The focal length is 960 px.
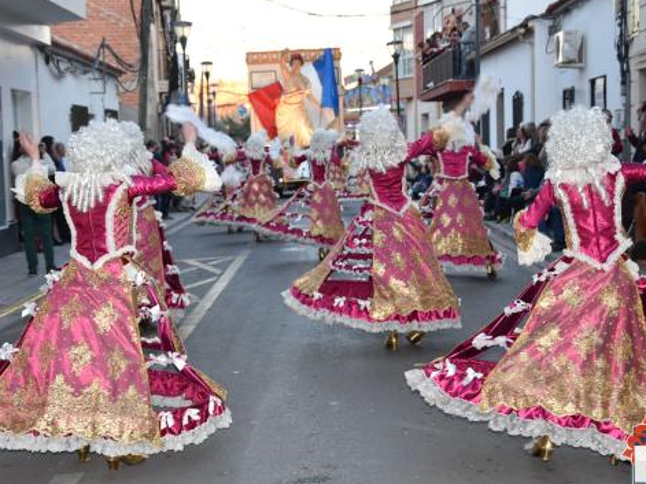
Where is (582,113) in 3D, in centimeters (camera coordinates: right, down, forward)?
(140, -70, 520)

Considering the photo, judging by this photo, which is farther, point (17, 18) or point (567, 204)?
point (17, 18)

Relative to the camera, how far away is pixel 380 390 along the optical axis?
6805 millimetres

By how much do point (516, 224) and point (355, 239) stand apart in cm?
321

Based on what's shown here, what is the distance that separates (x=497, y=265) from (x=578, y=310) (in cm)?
723

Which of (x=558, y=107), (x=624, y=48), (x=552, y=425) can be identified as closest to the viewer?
(x=552, y=425)

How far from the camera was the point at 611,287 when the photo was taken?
5.00 m

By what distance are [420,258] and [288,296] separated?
126cm

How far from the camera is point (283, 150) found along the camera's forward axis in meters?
20.3

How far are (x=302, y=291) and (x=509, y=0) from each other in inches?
862

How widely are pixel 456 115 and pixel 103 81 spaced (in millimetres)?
19414

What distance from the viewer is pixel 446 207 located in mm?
12096

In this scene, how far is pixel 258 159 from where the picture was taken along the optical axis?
58.5 feet

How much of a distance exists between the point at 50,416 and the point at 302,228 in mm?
10930

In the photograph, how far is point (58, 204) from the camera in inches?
219

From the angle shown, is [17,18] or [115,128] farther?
[17,18]

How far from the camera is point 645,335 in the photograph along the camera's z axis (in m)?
4.98

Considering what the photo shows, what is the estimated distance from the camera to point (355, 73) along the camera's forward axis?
4469 cm

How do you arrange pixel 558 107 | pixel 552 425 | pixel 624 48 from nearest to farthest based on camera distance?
pixel 552 425, pixel 624 48, pixel 558 107

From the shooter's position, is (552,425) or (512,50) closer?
(552,425)

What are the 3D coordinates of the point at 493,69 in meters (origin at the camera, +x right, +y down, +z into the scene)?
(5.43, -5.51, 30.70)

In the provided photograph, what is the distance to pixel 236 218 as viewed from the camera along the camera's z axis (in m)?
17.8

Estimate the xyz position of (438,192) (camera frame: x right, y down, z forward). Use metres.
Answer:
(1.49, -0.64, 12.45)
